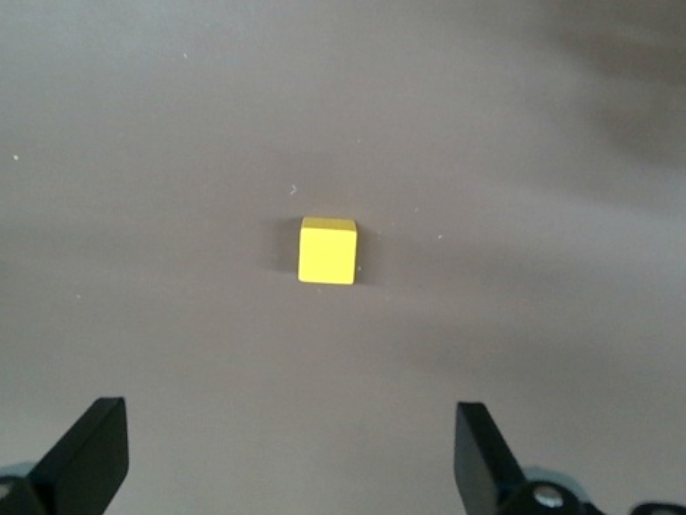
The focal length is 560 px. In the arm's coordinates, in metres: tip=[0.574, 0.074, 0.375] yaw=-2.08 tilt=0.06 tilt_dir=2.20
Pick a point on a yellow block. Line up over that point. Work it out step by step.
Yellow block: pixel (327, 239)
Where the gripper would land: (327, 208)
Gap right in the image ≈ 0.000 m
Gap up in the image ≈ -0.019 m
Image right, in the arm's axes = (cos(yaw), sin(yaw)) = (cos(-2.08), sin(-2.08)) = (-0.487, -0.873)
Image up, in the arm's axes = (-sin(yaw), cos(yaw)) = (0.873, -0.487)
Move = gap right * image right + gap up * image up = 0.000 * (-0.487, -0.873) + (-0.019) * (0.873, -0.487) = (-0.017, 0.009) m
Goal = tip + move = (0.574, 0.074) + (-0.017, 0.009) = (0.557, 0.083) m
Distance to move = sqrt((-0.017)^2 + 0.009^2) = 0.019 m
Lined up to begin with (within 0.02 m)? 0.019 < 0.02, so yes
